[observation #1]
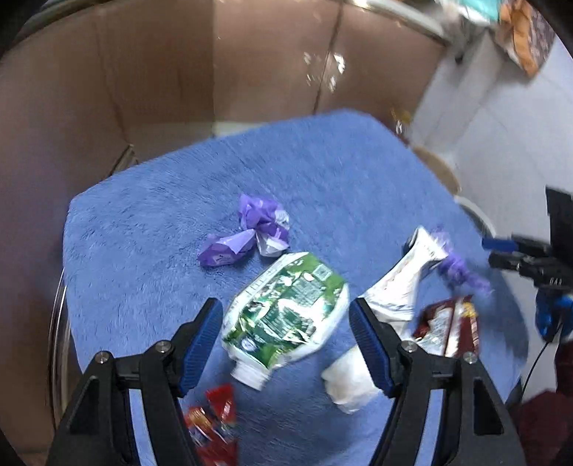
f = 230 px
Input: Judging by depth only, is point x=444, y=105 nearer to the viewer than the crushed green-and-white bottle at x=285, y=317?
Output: Nope.
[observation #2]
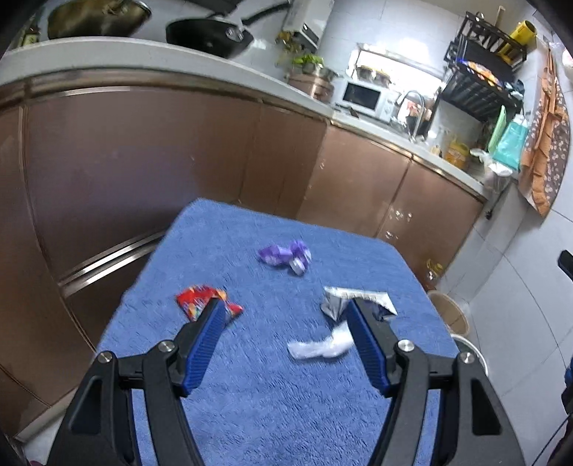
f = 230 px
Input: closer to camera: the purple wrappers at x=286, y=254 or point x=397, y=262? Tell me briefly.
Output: That's the purple wrappers at x=286, y=254.
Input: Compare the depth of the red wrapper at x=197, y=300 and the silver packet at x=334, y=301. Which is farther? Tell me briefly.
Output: The farther one is the silver packet.
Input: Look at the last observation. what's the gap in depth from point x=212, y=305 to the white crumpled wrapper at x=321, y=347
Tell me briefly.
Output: Just about 161mm.
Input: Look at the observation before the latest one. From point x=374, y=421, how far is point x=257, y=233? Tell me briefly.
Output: 223mm or so.
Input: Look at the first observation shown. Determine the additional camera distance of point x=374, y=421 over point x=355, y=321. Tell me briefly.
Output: Close to 49mm.
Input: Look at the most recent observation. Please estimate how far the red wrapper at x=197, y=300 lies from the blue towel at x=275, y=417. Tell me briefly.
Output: Looks like 169mm.
